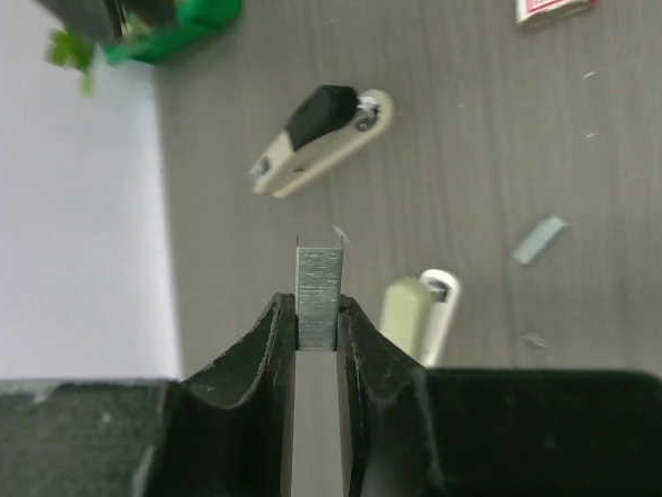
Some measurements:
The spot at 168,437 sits 3.2 centimetres from the camera.
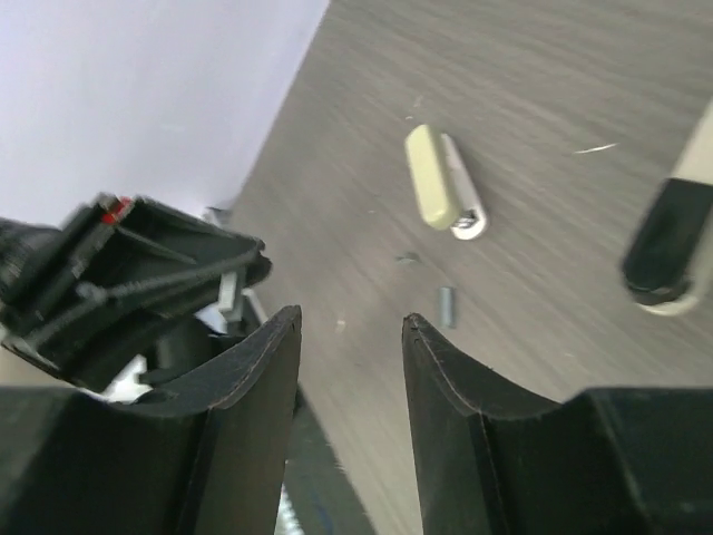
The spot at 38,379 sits 22.7 centimetres from the camera.
